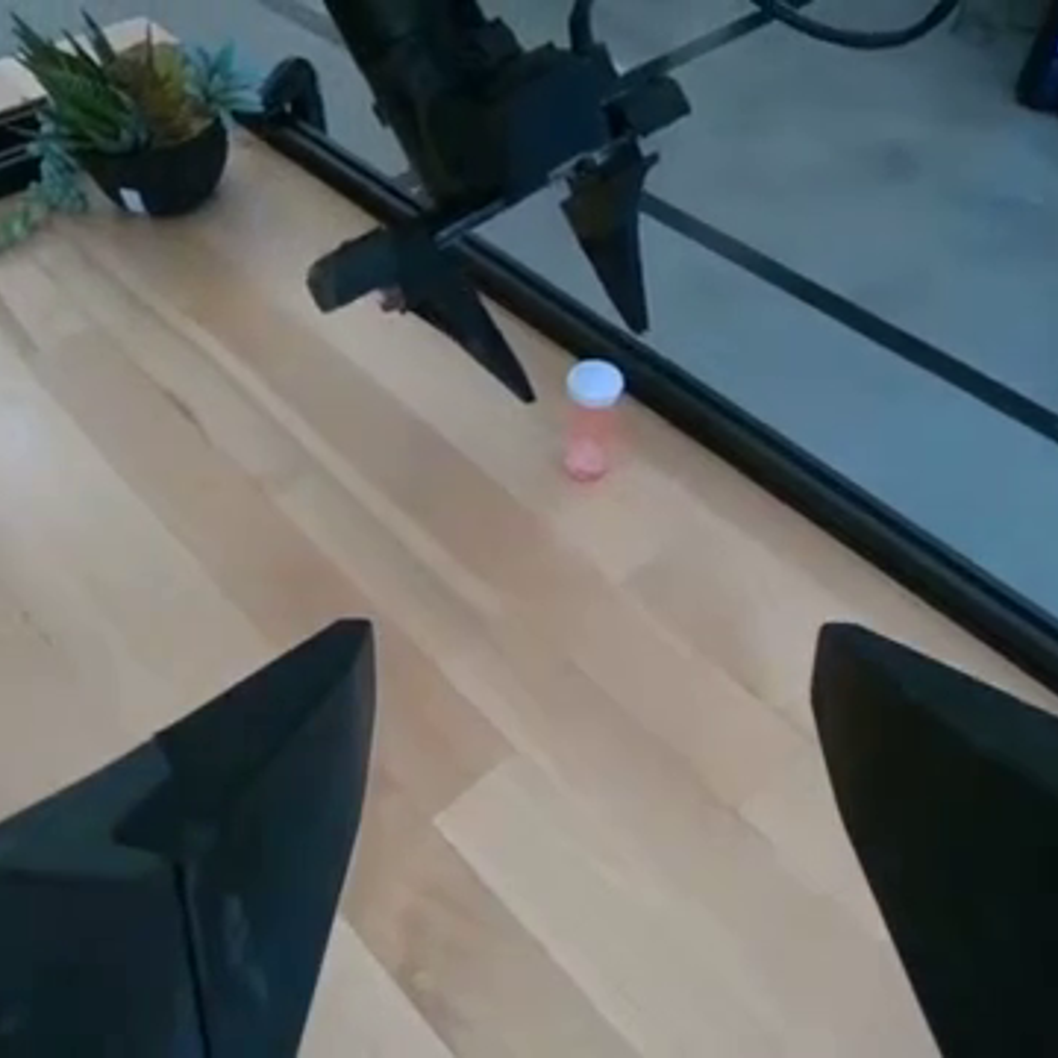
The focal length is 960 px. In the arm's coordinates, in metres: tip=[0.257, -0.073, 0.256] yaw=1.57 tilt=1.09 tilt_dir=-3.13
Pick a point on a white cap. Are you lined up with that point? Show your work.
White cap: at (598, 383)
Spot straight below the gripper: below the image
Offset right in the image ≈ 0.030 m
Offset up in the image ≈ 0.296 m
Image right, in the arm's axes = (cos(yaw), sin(yaw)) = (cos(1.57), sin(1.57)) = (0.001, 1.000)
Image up, in the arm's axes = (-sin(yaw), cos(yaw)) = (-1.000, 0.001)
Move = offset right · image right + offset up · image up = 0.030 · (0.001, 1.000) + 0.296 · (-1.000, 0.001) = (-0.296, 0.030) m
Target = tip + move = (0.257, -0.073) + (-0.296, 0.030) = (-0.039, -0.043) m
Distance to move = √((-0.296)² + 0.030²) = 0.298 m
Lined up (within 0.02 m)? 0.298 ≥ 0.02, so no
